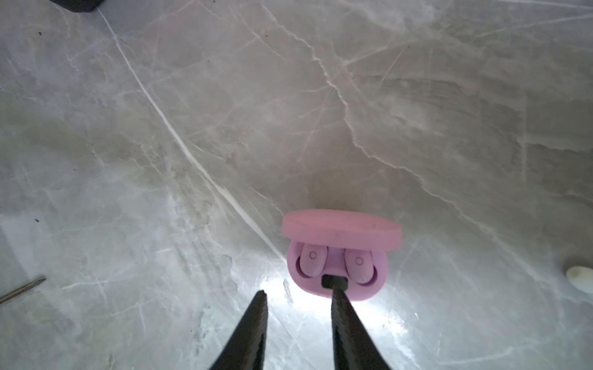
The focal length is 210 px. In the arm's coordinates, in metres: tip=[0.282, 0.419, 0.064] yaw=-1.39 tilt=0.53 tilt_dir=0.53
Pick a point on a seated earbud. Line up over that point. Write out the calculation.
Seated earbud: pixel (313, 255)
Where the gripper would land: (303, 275)
Offset right in the picture ≈ 0.006 m
Offset up in the picture ≈ 0.013 m
Picture right, in the arm's axes = (cos(yaw), sin(yaw)) = (cos(-1.39), sin(-1.39)) = (0.180, -0.984)
Picture up, in the arm's axes = (-sin(yaw), cos(yaw)) = (0.984, 0.180)
Move = offset right × picture right + offset up × picture up = 0.006 × (0.180, -0.984) + 0.013 × (0.984, 0.180) = (0.014, -0.004) m
Target = tip + move = (0.282, 0.419) + (0.014, -0.004) = (0.296, 0.415) m
Distance to move = √(0.014² + (-0.004)²) = 0.015 m
Lined up already (within 0.02 m)? 0.015 < 0.02, so yes
